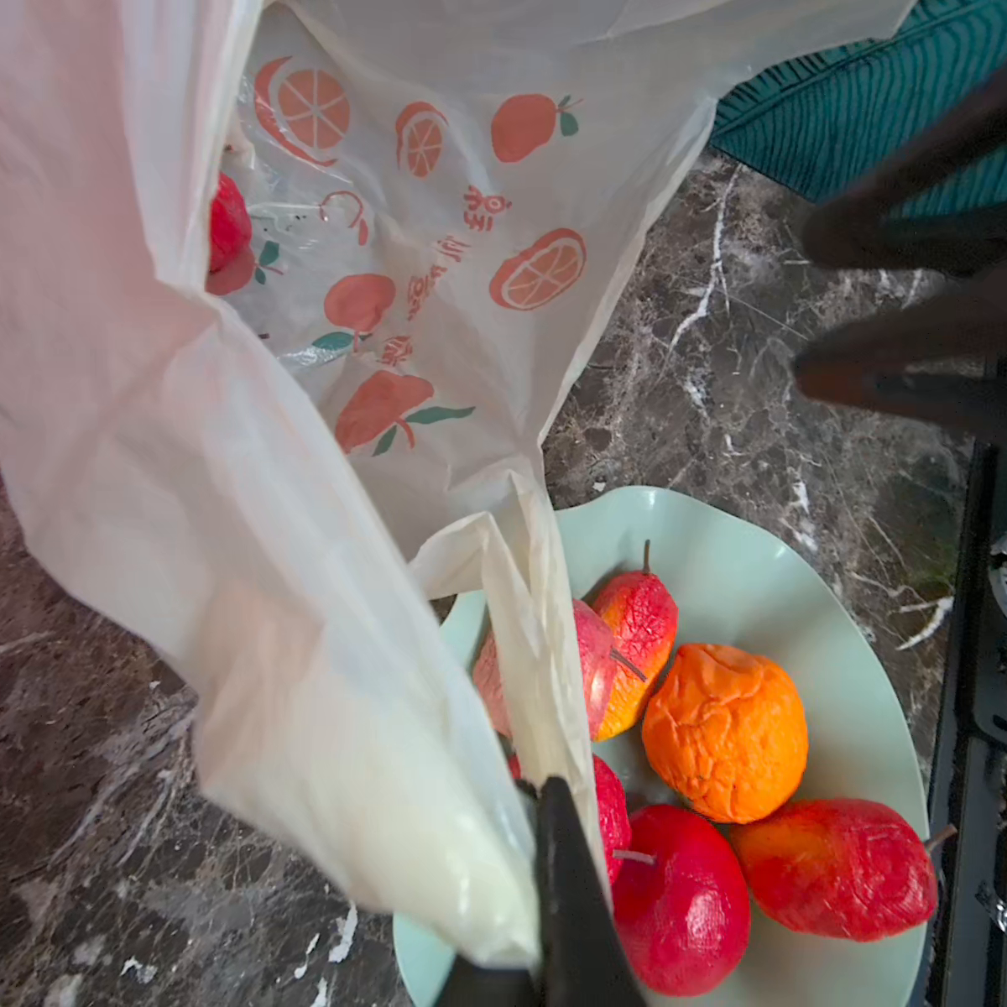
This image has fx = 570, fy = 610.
**Question:** Against the smooth red fruit at x=835, y=862, is the pale green wavy-rimmed dish at x=757, y=602 down or up in the picture?
**Answer:** up

**Question:** Does the orange fruit at x=723, y=722 need moving right or left to be centred horizontally in the frame?
**Answer:** left

**Question:** Picture the camera frozen in place: which way must the smooth red fruit at x=835, y=862 move to reach the horizontal centre of the image?
**Answer:** left

